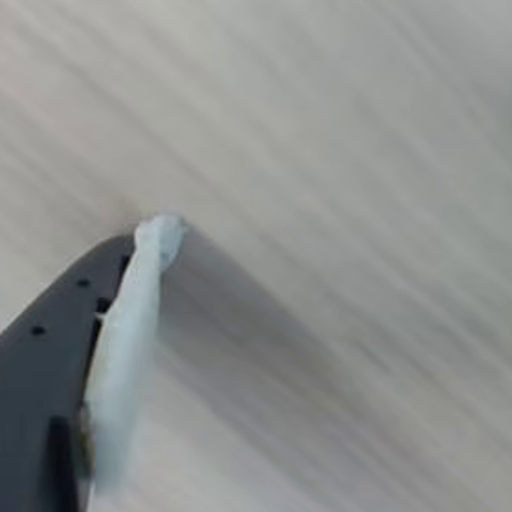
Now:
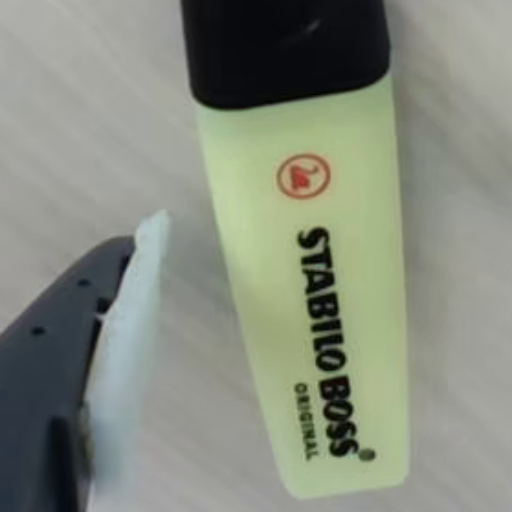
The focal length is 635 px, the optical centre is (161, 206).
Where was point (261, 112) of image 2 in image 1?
moved
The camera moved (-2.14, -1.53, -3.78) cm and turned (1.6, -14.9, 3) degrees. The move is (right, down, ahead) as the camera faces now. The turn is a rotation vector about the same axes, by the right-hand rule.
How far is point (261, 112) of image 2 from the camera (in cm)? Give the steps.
In image 1: it moved, so can't triangulate
Depth ~ 10.2 cm
